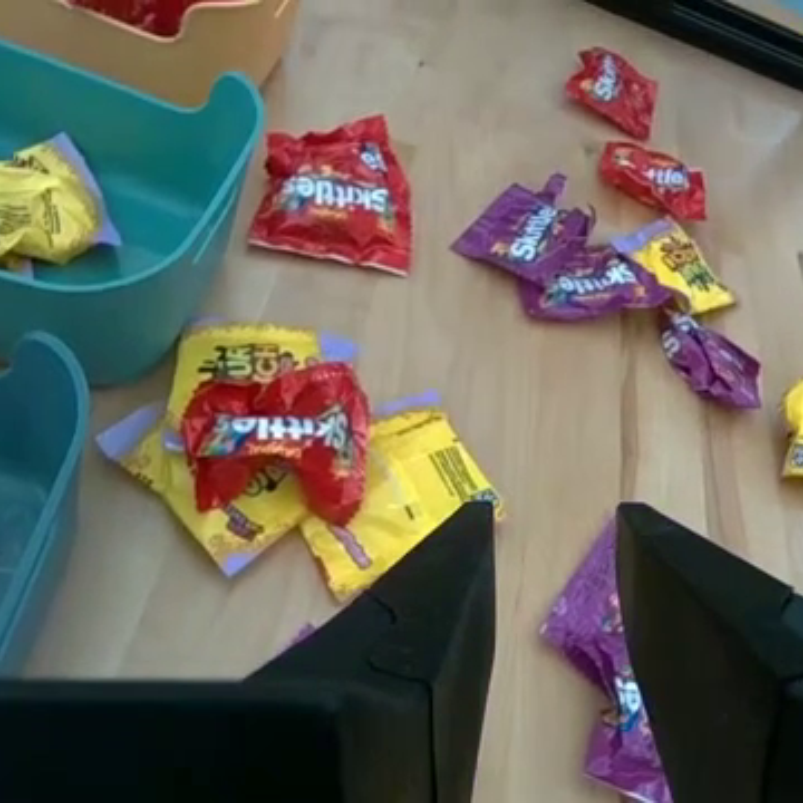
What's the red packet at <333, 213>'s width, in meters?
0.074

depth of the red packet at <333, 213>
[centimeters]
37.1

